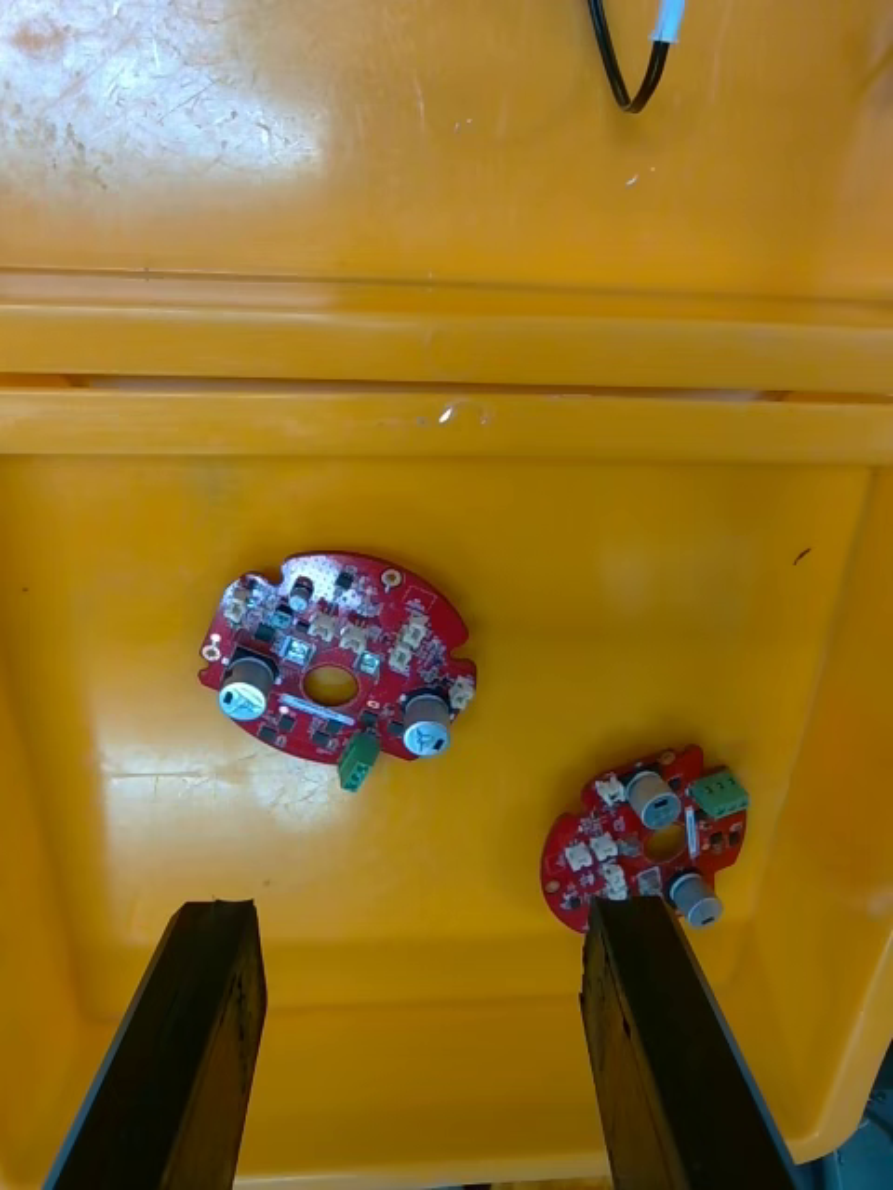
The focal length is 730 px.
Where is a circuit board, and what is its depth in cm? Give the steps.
Location: (609, 845)
Opposite edges: (543, 868), (747, 800)
Span in the image = sqrt((747 - 543)^2 + (868 - 800)^2) = 215 px
True span ≈ 8.4 cm
Depth = focal length * true span / span in the image = 730 * 8.4 / 215 = 28.5 cm
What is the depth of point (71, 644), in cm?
25.1
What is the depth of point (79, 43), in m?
0.187
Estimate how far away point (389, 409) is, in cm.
16.7
